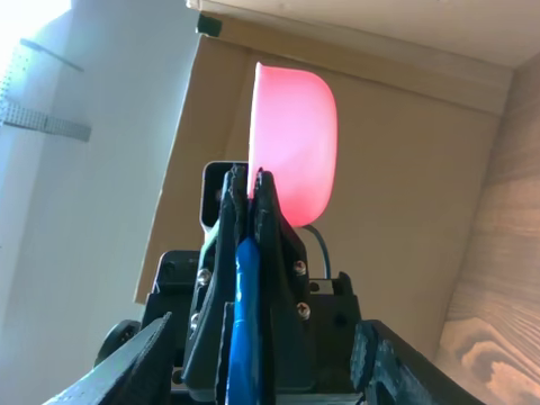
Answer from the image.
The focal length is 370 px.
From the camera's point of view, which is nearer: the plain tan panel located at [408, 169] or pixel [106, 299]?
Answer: The nearer one is the plain tan panel located at [408, 169].
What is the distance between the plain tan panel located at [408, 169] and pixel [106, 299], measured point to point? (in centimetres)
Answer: About 204.4 cm apart.
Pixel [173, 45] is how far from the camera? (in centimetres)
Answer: Roughly 218.6 cm.
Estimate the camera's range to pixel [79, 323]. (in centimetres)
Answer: 225.4 cm.
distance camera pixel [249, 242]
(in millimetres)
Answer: About 110 mm from the camera.
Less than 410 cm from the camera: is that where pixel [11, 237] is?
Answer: Yes
